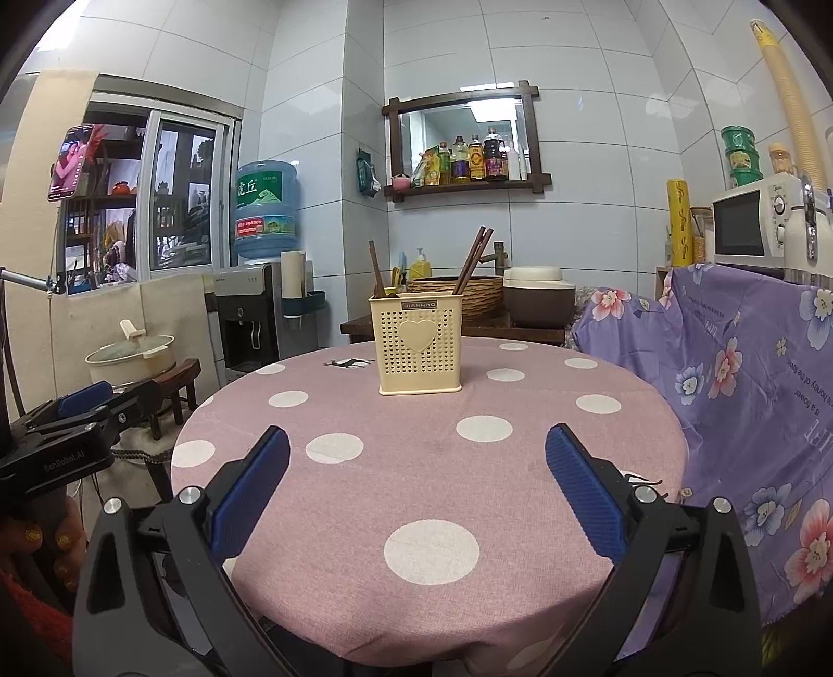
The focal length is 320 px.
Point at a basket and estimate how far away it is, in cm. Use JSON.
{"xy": [415, 327], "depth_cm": 47.5}
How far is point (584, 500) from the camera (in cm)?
7.7
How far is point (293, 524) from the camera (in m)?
0.22
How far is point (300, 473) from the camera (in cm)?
29.4
